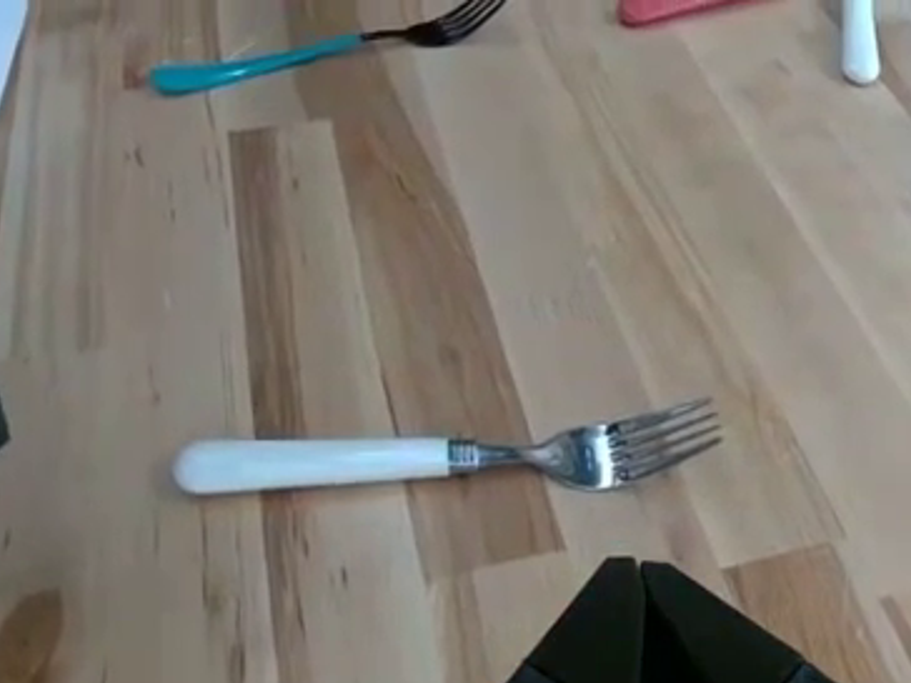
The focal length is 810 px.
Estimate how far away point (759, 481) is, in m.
0.27
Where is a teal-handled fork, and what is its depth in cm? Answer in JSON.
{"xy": [181, 76], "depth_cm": 36.6}
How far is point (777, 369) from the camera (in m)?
0.30
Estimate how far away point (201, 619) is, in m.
0.23
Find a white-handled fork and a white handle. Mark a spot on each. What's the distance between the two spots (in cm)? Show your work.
White-handled fork: pixel (596, 459), depth ≈ 26.7 cm
White handle: pixel (223, 466), depth ≈ 25.0 cm
Offset across the image ≈ 11.6 cm
Depth offset = 26.7 - 25.0 = 1.7 cm
Straight-line distance = sqrt(offset across the image^2 + depth offset^2) = sqrt(11.6^2 + 1.7^2) = 11.7 cm
